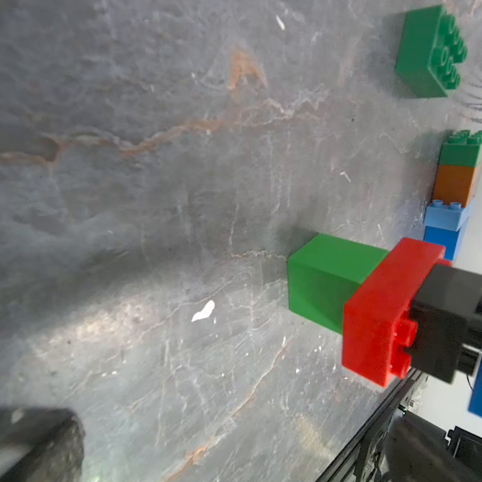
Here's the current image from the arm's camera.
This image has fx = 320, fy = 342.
Input: Exercise: find the lateral displacement from the fingertips to the green square brick seen at column 464, row 148.
Output: 22.7 centimeters to the right
Input: How far ahead of your fingertips is the green square brick seen at column 464, row 148, counting only the way the gripper faces?
Output: 25.7 centimeters
Input: vertical gripper-frame offset to the green square brick seen at column 464, row 148?
Output: 3.2 centimeters up
